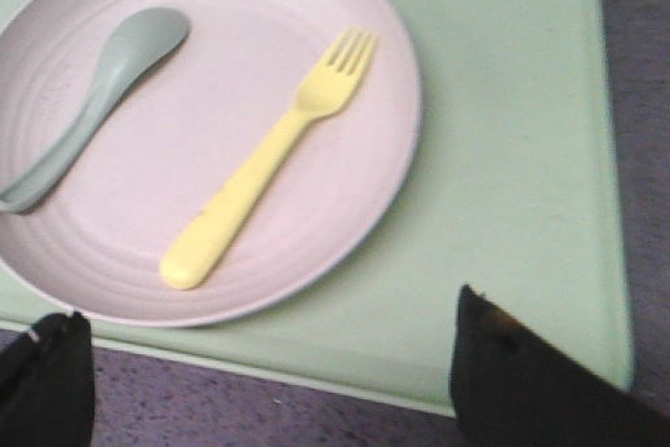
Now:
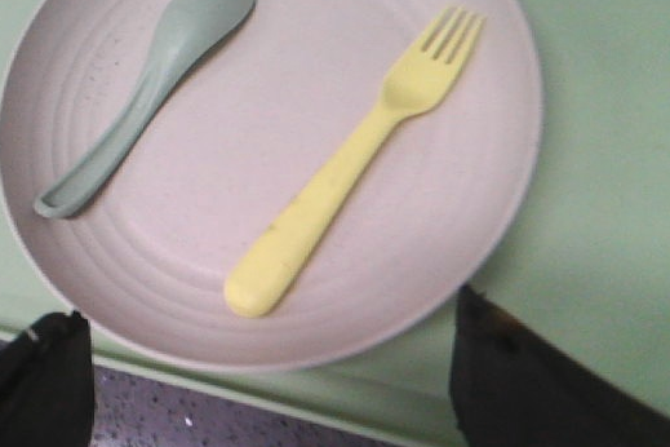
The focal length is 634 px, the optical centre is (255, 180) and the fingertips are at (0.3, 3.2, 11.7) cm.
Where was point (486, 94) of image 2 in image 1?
[379, 98]
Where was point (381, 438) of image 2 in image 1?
[299, 383]
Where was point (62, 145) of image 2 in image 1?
[17, 153]
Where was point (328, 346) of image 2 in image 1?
[245, 302]
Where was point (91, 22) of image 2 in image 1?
[44, 50]
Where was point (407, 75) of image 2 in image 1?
[315, 85]
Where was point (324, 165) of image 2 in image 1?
[246, 160]
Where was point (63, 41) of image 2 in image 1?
[19, 66]
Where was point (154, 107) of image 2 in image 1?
[100, 119]
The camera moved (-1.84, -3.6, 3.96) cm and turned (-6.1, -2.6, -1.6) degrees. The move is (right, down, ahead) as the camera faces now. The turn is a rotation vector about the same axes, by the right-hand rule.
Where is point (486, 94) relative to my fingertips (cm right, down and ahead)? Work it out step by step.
Same point in image 1: (379, 98)
Lens distortion: small
Without the rotation = (379, 98) rotated by (6.1, 2.6, 1.6) degrees = (415, 31)
Shift in x = 415 - 486 = -71 px
Pixels from centre = 415 - 255 = 160 px
Depth = (focal length * move right - pixels from centre * move ahead) / shift = (634 * (-1.84) - 160 * 3.96) / (-71) = (-1166.56 - 633.6) / (-71) = -1800.16 / (-71) = 25.4 cm
Right of the camera = (x - centre x) * depth / focal length = (486 - 255) * 25.4 / 634 = 9.3 cm
Down from the camera = (y - centre y) * depth / focal length = (94 - 180) * 25.4 / 634 = -3.4 cm
From the fingertips = (right, down, depth) - fingertips = (9.3, -3.4, 25.4) - (0.3, 3.2, 11.7) = (9.0, -6.6, 13.7) cm
Would closing now pinch that exact spot? no
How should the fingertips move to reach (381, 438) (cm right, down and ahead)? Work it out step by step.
Same point in image 1: (299, 383)
Lens distortion: small
Without the rotation = (299, 383) rotated by (6.1, 2.6, 1.6) degrees = (322, 313)
Shift in y = 313 - 438 = -125 px
Pixels from centre = 313 - 180 = 133 px
Depth = (focal length * move down - pixels from centre * move ahead) / shift = (634 * (-3.6) - 133 * 3.96) / (-125) = (-2282.4 - 526.68) / (-125) = -2809.08 / (-125) = 22.5 cm
Right of the camera = (x - centre x) * depth / focal length = (381 - 255) * 22.5 / 634 = 4.5 cm
Down from the camera = (y - centre y) * depth / focal length = (438 - 180) * 22.5 / 634 = 9.2 cm
From the fingertips = (right, down, depth) - fingertips = (4.5, 9.2, 22.5) - (0.3, 3.2, 11.7) = (4.2, 6.0, 10.8) cm
Would closing now pinch that exact spot? no
